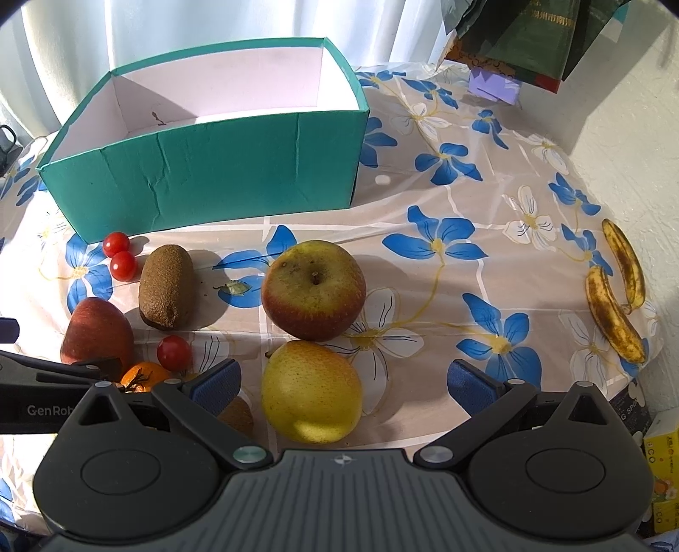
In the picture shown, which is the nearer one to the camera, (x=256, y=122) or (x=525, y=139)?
(x=256, y=122)

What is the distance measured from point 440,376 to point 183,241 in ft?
0.82

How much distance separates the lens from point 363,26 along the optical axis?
410mm

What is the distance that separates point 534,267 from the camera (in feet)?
0.98

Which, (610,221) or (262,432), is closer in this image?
(262,432)

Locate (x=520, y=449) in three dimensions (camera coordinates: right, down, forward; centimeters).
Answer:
(3.7, 3.4, 5.2)

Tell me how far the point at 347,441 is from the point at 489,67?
48.9cm

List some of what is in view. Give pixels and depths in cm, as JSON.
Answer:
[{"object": "small brown fruit", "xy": [238, 417], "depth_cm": 17.7}, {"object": "red apple", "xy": [96, 330], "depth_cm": 15.8}, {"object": "kiwi", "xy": [165, 285], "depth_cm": 20.1}, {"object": "empty teal box", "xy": [203, 178], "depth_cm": 22.6}, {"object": "yellow pear", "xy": [312, 396], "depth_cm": 16.5}, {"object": "yellow-red apple", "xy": [314, 291], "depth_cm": 19.4}]

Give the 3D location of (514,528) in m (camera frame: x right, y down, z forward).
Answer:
(0.027, 0.038, 0.033)

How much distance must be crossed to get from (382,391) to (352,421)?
0.05 meters

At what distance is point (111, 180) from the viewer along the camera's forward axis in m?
0.20

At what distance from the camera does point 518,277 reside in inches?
11.41

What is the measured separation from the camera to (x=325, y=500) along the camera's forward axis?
0.04 meters

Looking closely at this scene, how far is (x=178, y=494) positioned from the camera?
0.04 metres

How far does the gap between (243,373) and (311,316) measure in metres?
0.07

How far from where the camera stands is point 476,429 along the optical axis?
0.06 meters

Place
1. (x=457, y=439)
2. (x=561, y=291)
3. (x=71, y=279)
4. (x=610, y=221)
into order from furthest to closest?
1. (x=610, y=221)
2. (x=561, y=291)
3. (x=71, y=279)
4. (x=457, y=439)

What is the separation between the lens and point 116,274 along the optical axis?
0.729 feet
